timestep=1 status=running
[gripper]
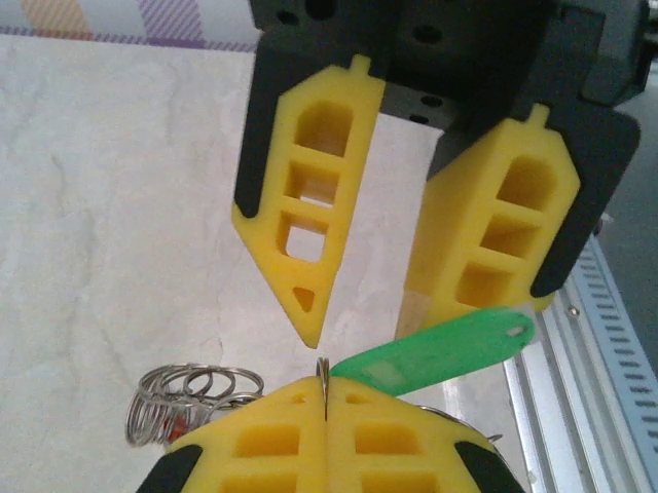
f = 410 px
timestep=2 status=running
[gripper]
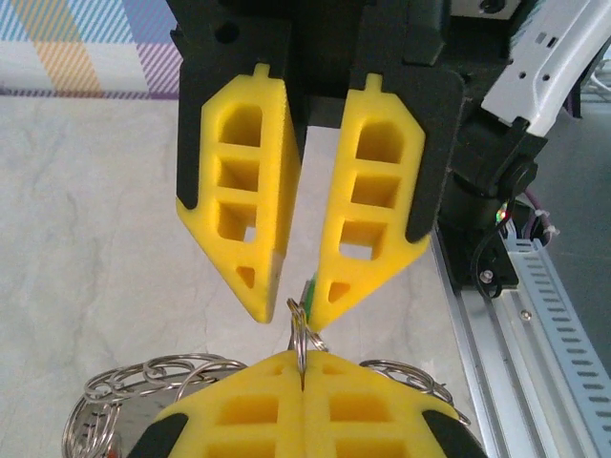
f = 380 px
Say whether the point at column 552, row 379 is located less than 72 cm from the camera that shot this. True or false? True.
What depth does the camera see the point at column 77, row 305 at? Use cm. 37.8 cm.
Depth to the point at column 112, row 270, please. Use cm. 40.7 cm.
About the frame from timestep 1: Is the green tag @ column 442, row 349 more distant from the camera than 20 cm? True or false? False.
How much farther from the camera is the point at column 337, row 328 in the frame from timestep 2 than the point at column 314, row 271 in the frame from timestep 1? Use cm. 27.5 cm.
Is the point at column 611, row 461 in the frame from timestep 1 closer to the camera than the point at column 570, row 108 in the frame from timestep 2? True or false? True.
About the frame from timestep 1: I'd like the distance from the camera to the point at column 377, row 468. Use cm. 5.8 cm.
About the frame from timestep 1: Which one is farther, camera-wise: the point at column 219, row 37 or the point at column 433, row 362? The point at column 219, row 37.
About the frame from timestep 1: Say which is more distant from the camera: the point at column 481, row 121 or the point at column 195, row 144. The point at column 195, row 144.
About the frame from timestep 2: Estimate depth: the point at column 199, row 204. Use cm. 9.3 cm.
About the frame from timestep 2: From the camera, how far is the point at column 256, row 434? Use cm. 5.8 cm.
